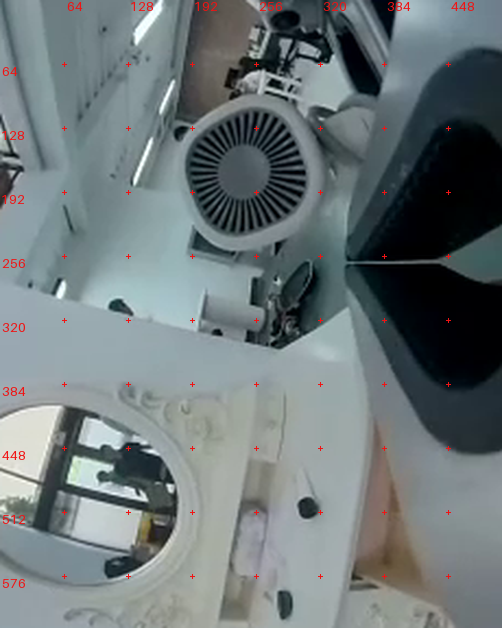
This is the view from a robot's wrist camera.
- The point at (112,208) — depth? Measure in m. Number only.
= 3.88
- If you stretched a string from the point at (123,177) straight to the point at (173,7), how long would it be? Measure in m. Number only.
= 3.35
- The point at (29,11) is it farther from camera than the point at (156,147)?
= No
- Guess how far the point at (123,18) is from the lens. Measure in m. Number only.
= 2.96
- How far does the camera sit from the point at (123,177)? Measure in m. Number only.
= 4.25
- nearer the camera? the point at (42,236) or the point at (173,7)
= point at (42,236)
